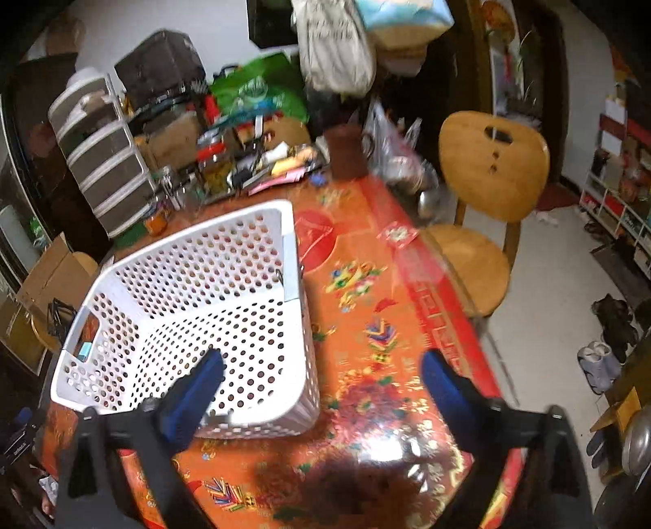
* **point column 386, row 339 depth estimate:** 10.1 inches
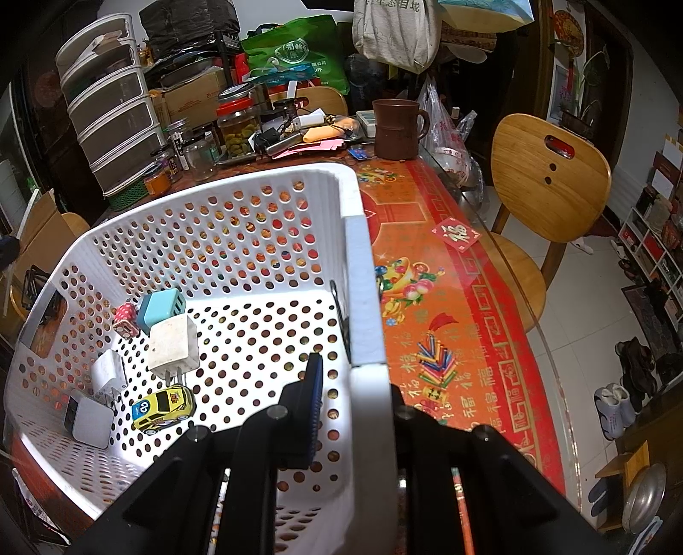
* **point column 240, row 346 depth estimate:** 8.3 inches
